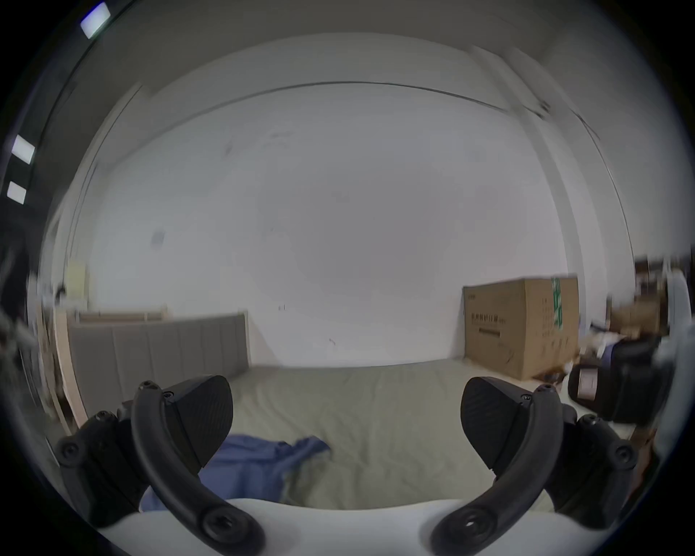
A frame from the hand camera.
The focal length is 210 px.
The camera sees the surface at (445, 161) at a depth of 4ft.
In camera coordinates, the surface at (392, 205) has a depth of 4ft.
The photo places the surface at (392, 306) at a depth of 4ft.
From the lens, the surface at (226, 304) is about 4ft away.
